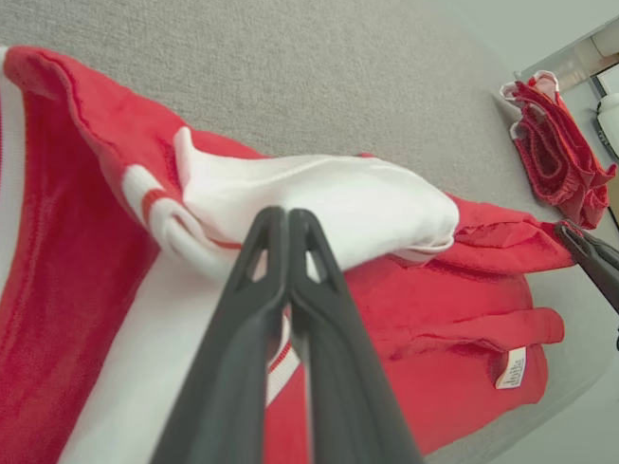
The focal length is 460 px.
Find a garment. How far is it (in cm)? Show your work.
Location: (568, 177)
Edge pixels: (510, 84), (601, 217)
Span in the image = sqrt((601 - 510)^2 + (217 - 84)^2) = 161 px
Physical span: about 18.1 cm
Distance from the camera = focal length * physical span / span in the image = 460 * 18.1 / 161 = 51.7 cm
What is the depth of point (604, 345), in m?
0.511
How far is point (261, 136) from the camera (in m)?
0.246
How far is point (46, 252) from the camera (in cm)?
15.6
